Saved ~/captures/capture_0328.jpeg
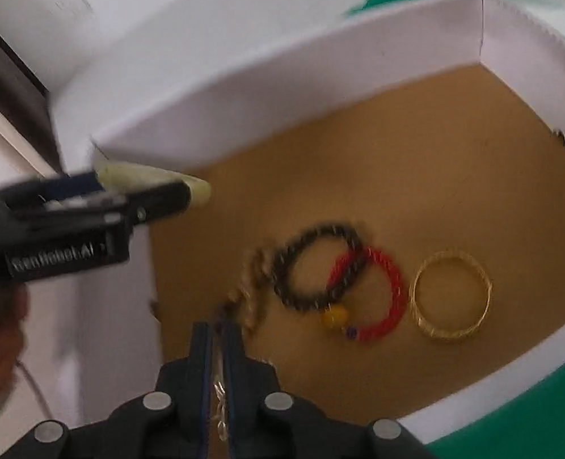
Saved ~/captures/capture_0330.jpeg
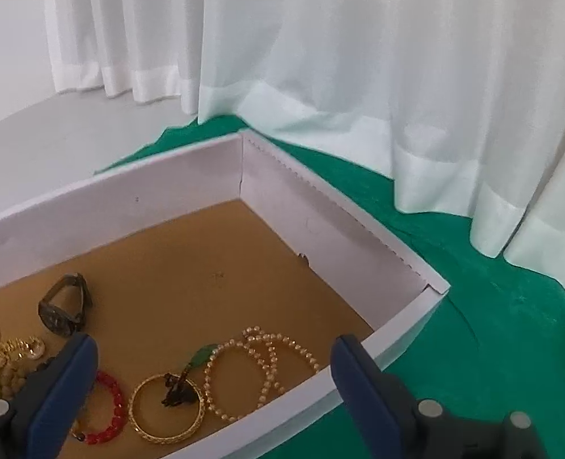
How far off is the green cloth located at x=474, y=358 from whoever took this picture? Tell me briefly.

Estimated at 0.328m.

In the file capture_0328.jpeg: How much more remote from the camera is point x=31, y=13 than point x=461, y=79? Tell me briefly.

Roughly 0.231m farther from the camera.

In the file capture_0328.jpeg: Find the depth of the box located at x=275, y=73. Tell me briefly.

0.296m, roughly.

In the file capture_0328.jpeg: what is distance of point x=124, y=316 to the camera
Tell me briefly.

0.239m or so.

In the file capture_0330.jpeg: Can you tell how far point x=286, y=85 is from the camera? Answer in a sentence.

I'd say 0.576m.

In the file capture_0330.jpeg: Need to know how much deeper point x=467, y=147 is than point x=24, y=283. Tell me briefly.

Estimated 0.118m.

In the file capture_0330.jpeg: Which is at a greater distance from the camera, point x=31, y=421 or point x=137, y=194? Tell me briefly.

point x=137, y=194

